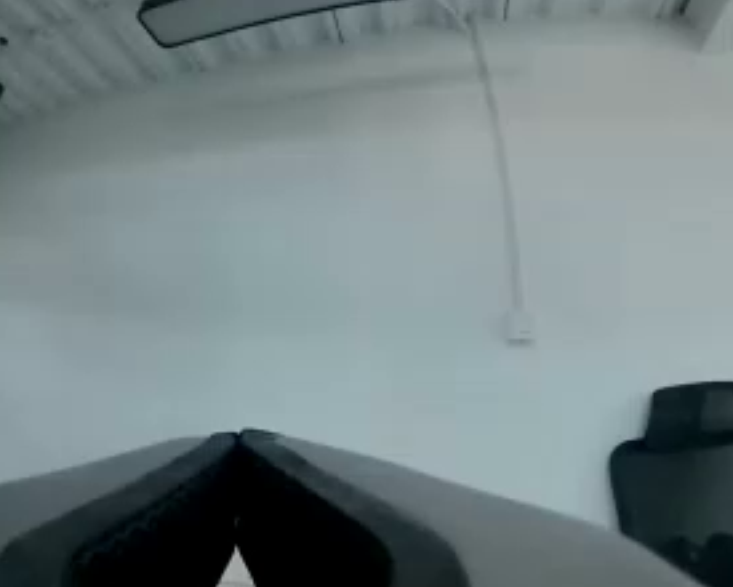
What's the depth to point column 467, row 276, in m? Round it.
Approximately 1.37 meters.
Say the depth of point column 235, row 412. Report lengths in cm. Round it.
Approximately 133 centimeters.
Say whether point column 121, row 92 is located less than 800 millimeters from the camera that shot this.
No.
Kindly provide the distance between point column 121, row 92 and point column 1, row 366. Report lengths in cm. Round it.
Approximately 169 centimeters.
